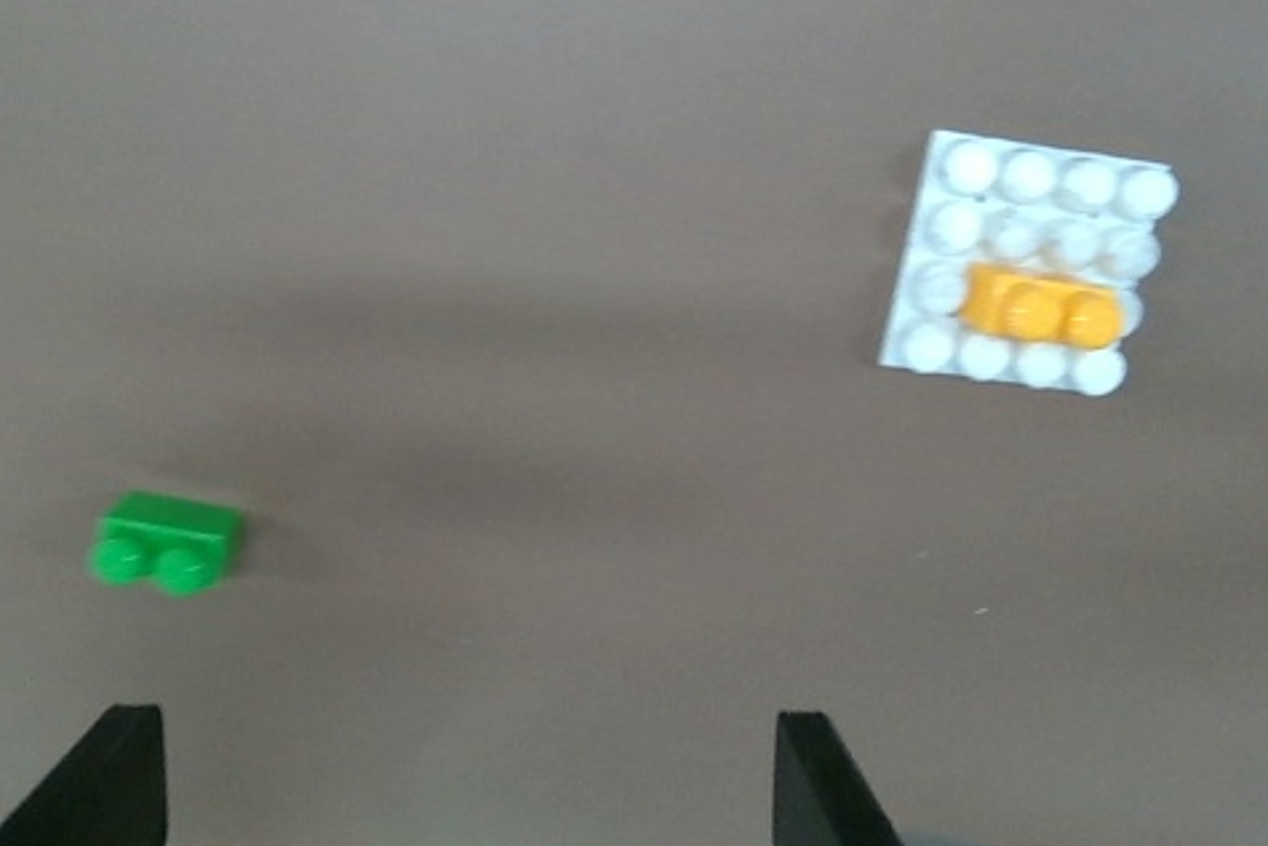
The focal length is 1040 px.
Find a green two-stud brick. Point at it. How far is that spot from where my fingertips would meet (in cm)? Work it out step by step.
Where the fingertips would meet: pixel (474, 733), depth: about 16.4 cm
Green two-stud brick: pixel (169, 540), depth: about 54.0 cm
Forward = object depth - fingertip depth = 54.0 - 16.4 = 37.6 cm
Right of the fingertips: about -18.3 cm
Down from the fingertips: about 4.1 cm
Distance = sqrt(forward^2 + right^2 + down^2) = sqrt(37.6^2 + (-18.3)^2 + 4.1^2) = 42.0 cm
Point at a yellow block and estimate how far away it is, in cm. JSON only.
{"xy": [1039, 308], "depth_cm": 53.3}
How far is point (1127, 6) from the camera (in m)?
0.52
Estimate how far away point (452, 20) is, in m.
0.52
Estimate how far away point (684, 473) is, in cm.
58.1
